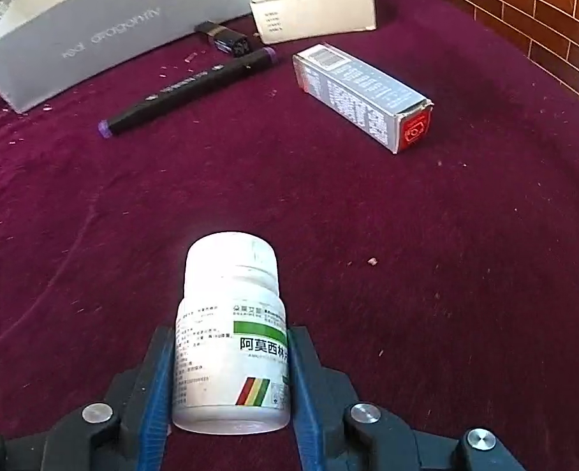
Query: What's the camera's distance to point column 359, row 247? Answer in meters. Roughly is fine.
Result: Estimated at 0.18m.
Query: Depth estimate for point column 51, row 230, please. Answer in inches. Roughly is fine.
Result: The depth is 9in.
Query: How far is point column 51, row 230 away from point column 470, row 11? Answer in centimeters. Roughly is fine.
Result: Somewhere around 106cm.
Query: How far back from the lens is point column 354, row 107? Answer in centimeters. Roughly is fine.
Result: The depth is 22cm.
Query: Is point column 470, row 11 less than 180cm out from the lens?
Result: yes
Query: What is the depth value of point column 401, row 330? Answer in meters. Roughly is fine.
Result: Roughly 0.16m from the viewpoint.
